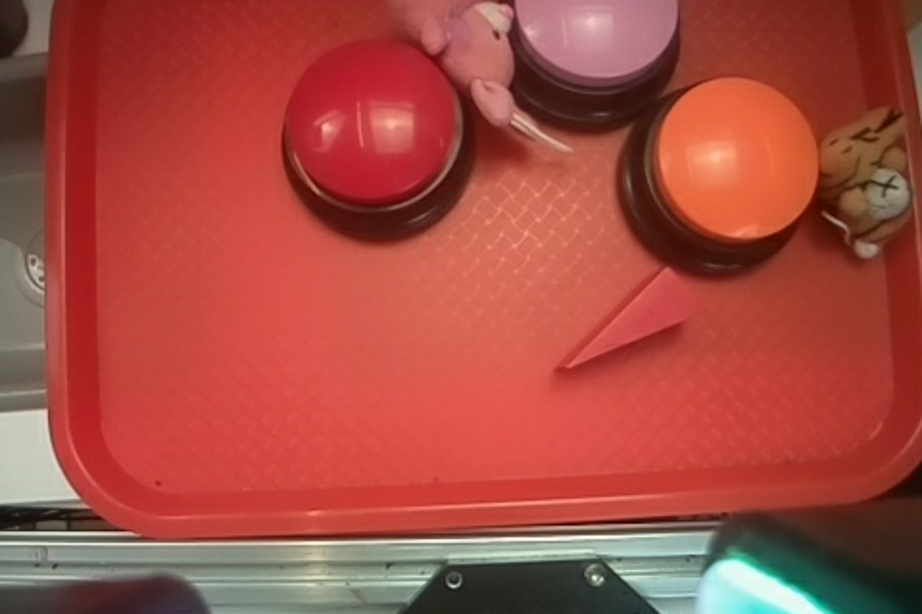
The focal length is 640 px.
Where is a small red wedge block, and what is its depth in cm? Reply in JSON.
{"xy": [632, 327], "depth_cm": 26.9}
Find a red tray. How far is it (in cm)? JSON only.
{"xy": [271, 419], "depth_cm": 29.4}
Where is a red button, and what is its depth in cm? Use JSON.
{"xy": [375, 121], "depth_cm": 25.9}
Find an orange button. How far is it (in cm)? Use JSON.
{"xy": [730, 158], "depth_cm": 26.5}
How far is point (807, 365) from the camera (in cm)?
29.8
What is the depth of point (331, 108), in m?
0.259
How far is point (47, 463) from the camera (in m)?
0.292
